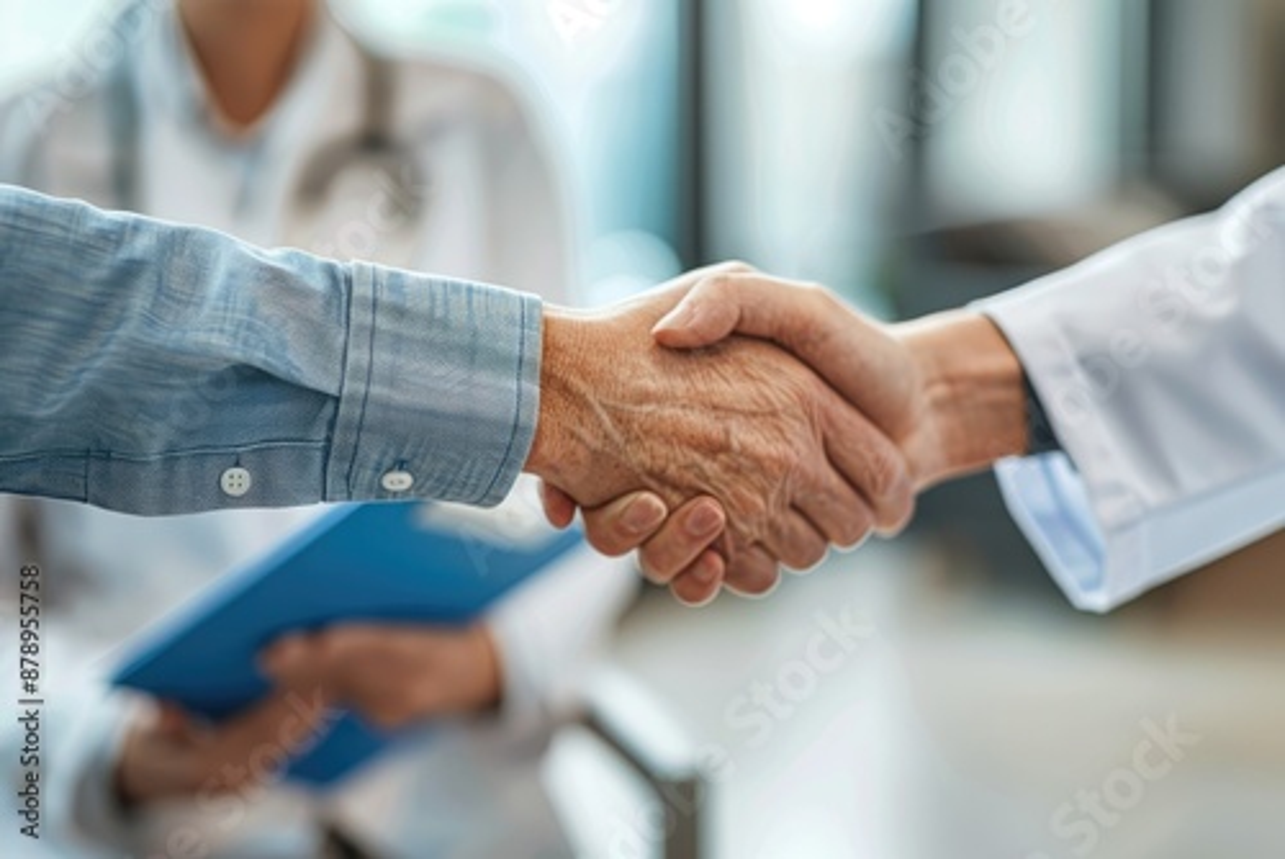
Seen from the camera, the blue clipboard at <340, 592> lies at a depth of 138 centimetres.
